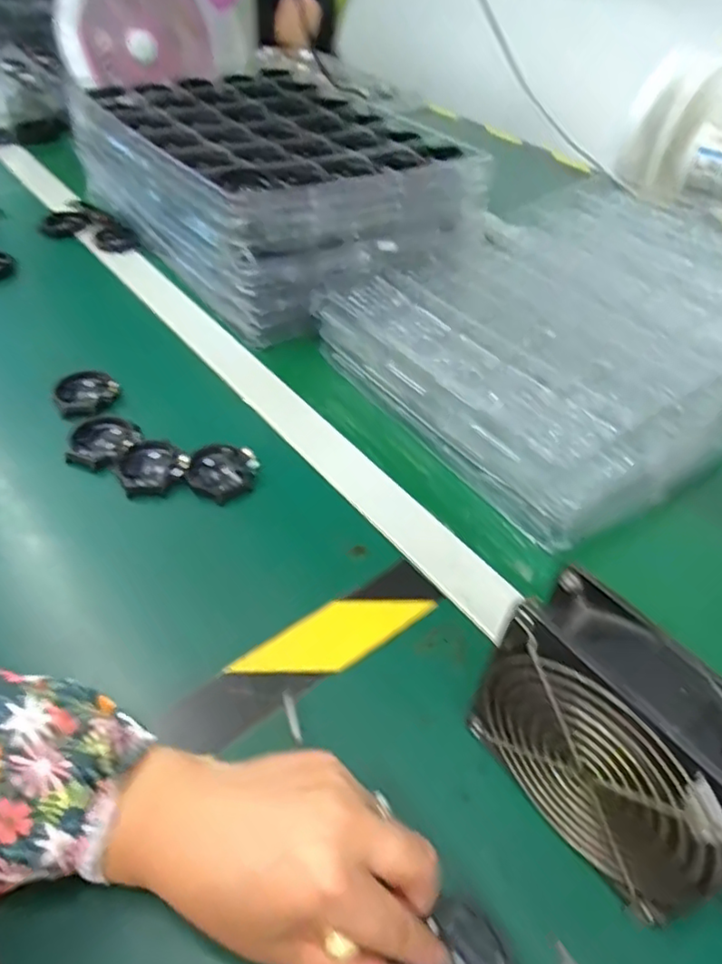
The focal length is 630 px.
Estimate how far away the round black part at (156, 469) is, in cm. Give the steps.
Endpoints: (113, 468), (188, 468)
Real size ≈ 5.6 cm
Apparent size = 188 - 113 = 75 px
Distance from the camera = focal length · real size / apparent size = 630 · 5.6 / 75 = 47.0 cm
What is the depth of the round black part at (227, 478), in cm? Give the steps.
Endpoints: (185, 472), (258, 472)
Real size ≈ 5.5 cm
Apparent size = 258 - 185 = 73 px
Distance from the camera = focal length · real size / apparent size = 630 · 5.5 / 73 = 47.5 cm
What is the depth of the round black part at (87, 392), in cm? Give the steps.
Endpoints: (53, 395), (120, 395)
Real size ≈ 5.8 cm
Apparent size = 120 - 53 = 67 px
Distance from the camera = focal length · real size / apparent size = 630 · 5.8 / 67 = 54.5 cm
